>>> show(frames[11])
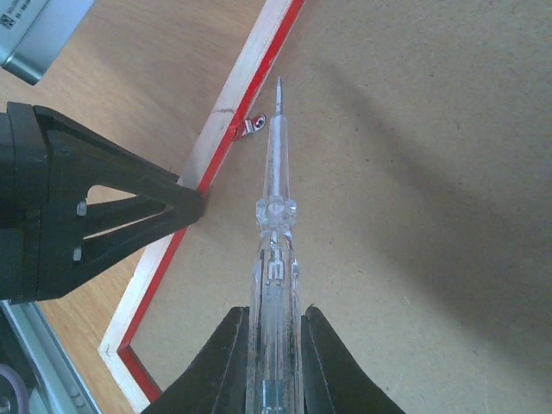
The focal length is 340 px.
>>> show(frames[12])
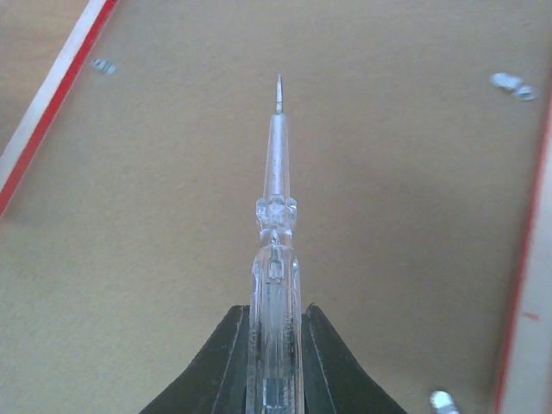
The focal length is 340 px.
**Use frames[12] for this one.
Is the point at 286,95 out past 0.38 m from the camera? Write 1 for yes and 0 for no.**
0

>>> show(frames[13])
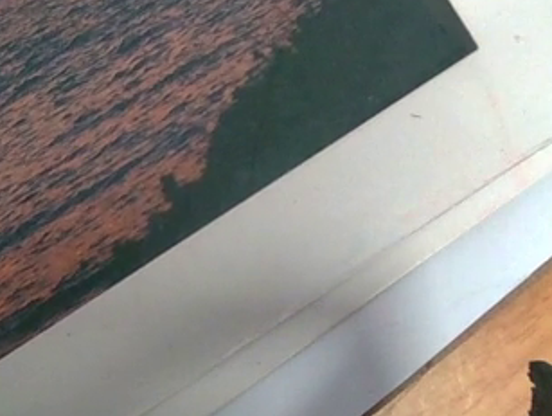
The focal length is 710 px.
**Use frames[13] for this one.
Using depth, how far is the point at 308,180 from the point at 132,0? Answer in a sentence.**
The distance of the point at 308,180 from the point at 132,0 is about 0.053 m.

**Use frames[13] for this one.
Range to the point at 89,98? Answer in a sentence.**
The point at 89,98 sits 0.138 m from the camera.

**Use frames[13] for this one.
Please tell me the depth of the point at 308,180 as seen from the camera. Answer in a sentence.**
The point at 308,180 has a depth from the camera of 0.149 m.

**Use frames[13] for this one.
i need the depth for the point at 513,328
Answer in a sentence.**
The range from the camera to the point at 513,328 is 0.141 m.

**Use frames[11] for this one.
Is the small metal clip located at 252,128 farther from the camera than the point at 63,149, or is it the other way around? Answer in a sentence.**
Checking the small metal clip located at 252,128 against the point at 63,149, the farther from the camera turns out to be the small metal clip located at 252,128.

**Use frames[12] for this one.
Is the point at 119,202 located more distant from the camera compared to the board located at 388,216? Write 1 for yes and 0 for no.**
1

